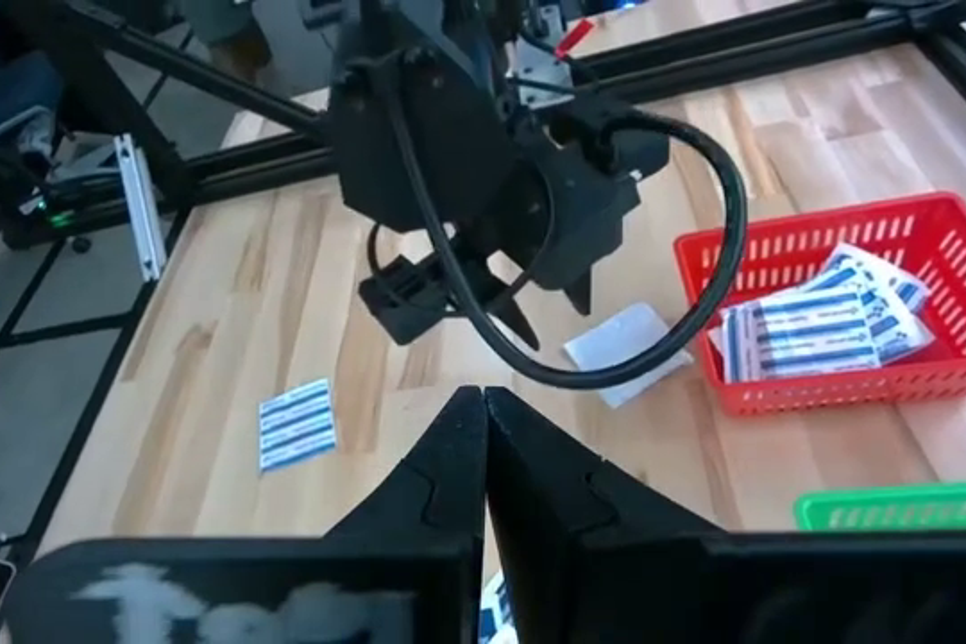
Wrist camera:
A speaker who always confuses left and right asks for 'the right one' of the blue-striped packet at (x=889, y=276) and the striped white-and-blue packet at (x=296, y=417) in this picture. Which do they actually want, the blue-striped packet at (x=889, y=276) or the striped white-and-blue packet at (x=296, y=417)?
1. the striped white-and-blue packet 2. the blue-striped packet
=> 1.
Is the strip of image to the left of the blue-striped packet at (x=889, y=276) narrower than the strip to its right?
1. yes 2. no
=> 2.
